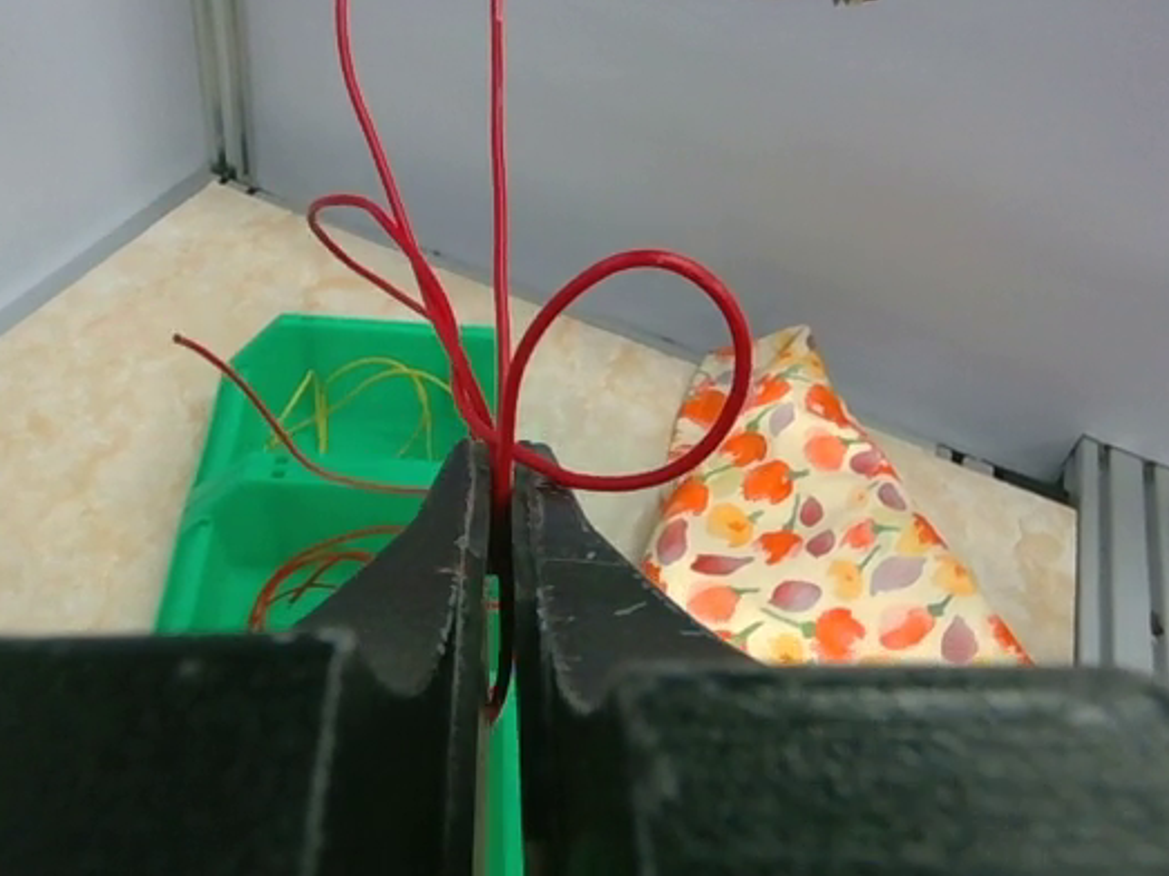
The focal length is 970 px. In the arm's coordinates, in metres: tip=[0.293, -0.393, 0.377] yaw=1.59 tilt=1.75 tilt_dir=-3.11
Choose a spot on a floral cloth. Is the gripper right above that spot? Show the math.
Floral cloth: pixel (801, 557)
Going straight down, the gripper lands: below the picture
Offset right in the picture: about 0.191 m
Offset up in the picture: about 0.239 m
Picture right, in the arm's axes = (cos(yaw), sin(yaw)) = (cos(1.59), sin(1.59)) = (-0.019, 1.000)
Picture up, in the arm's axes = (-sin(yaw), cos(yaw)) = (-1.000, -0.019)
Move = offset right * picture right + offset up * picture up = 0.191 * (-0.019, 1.000) + 0.239 * (-1.000, -0.019) = (-0.243, 0.186) m
Target = tip + move = (0.293, -0.393) + (-0.243, 0.186) = (0.050, -0.207) m
Length of the move = sqrt((-0.243)^2 + 0.186^2) = 0.306 m
Lined up (within 0.02 m)? 0.306 >= 0.02, so no
